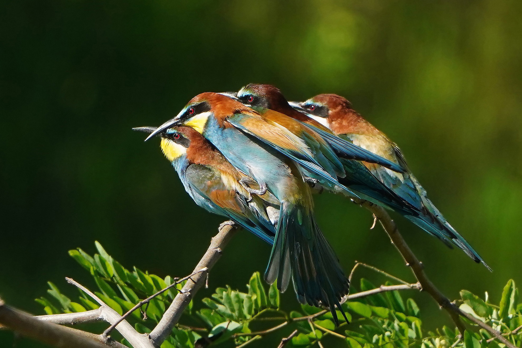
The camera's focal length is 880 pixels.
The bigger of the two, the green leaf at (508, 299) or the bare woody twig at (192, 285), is the bare woody twig.
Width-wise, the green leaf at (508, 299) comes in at 0.014 meters.
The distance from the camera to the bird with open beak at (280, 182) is 0.915 meters.
